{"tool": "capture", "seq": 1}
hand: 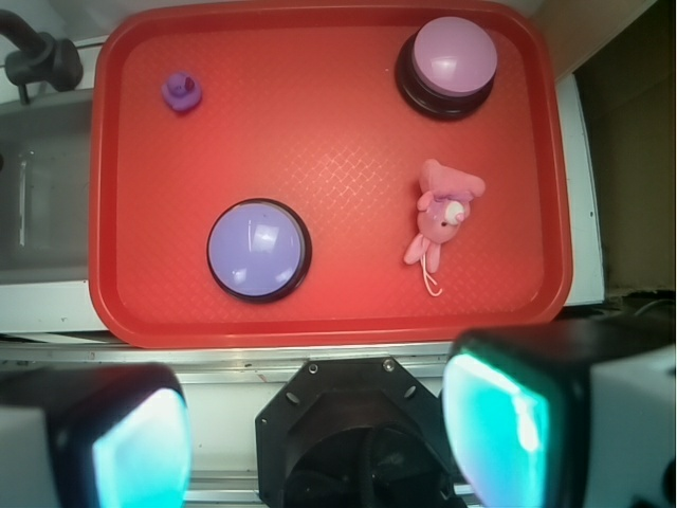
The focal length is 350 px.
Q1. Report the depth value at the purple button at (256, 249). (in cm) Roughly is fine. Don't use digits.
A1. Twenty-seven centimetres.

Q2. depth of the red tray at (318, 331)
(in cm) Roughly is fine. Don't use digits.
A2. Twenty-eight centimetres.

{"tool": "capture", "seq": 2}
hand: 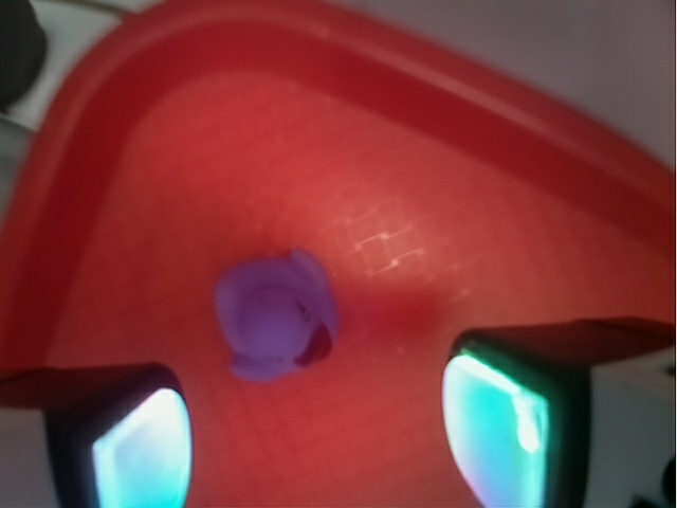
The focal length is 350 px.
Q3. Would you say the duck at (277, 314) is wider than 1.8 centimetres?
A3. Yes.

